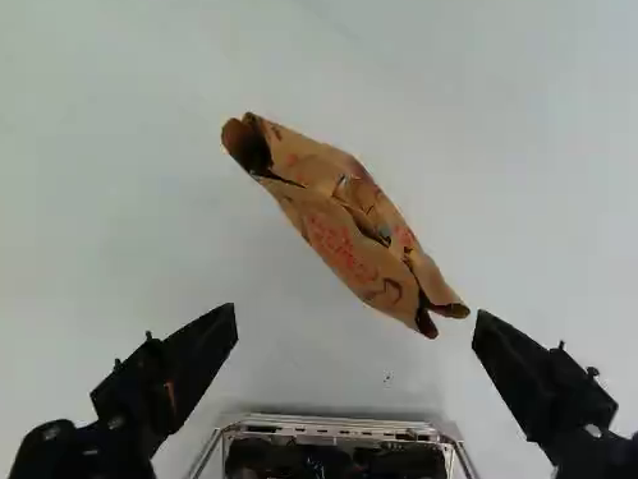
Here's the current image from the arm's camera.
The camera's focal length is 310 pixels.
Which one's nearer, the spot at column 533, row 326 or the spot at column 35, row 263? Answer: The spot at column 533, row 326
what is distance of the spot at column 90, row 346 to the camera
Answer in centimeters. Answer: 80 cm
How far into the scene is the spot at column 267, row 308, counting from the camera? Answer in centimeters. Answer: 74 cm
